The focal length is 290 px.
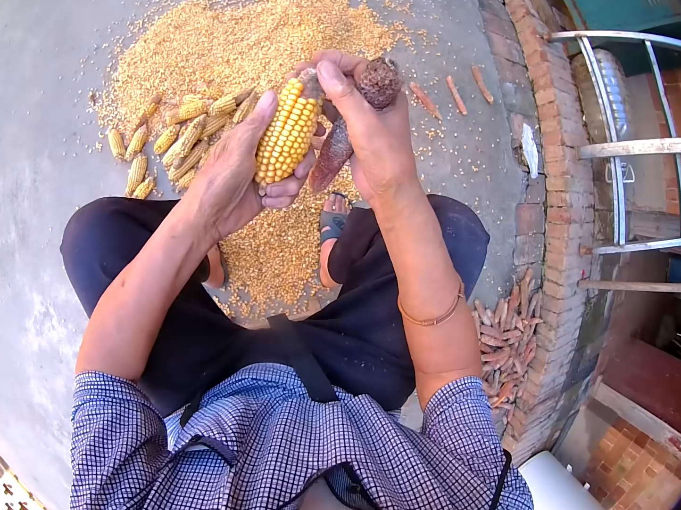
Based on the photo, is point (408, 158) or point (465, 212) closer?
point (408, 158)

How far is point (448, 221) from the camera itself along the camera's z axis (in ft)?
1.01

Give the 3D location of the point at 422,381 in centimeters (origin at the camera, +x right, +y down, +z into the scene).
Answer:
(10.1, 15.2, 31.7)

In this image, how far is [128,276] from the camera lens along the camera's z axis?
0.21m

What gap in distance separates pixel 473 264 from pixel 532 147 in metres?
0.86

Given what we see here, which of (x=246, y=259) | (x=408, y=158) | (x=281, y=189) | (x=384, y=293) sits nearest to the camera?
(x=408, y=158)

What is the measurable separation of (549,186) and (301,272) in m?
0.94

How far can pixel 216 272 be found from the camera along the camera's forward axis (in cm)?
65.3

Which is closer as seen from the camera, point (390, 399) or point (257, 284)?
point (390, 399)

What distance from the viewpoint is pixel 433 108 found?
29.20 inches

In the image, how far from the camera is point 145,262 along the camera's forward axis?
21.2 centimetres

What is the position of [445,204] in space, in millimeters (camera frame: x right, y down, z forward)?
(124, -58, 321)

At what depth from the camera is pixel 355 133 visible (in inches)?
7.65

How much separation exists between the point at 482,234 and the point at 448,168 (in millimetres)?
560

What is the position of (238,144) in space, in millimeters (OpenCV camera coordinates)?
(-76, -83, 196)

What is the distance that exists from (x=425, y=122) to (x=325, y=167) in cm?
63.6

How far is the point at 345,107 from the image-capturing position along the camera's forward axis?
189 mm

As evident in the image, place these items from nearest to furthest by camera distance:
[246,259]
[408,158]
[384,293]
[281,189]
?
[408,158] → [281,189] → [384,293] → [246,259]

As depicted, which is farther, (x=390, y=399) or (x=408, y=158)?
(x=390, y=399)

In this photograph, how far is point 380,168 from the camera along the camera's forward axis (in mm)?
202

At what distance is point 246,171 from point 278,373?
262 mm

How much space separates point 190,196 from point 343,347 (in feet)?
0.91

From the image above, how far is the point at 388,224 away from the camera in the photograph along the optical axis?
0.25 metres
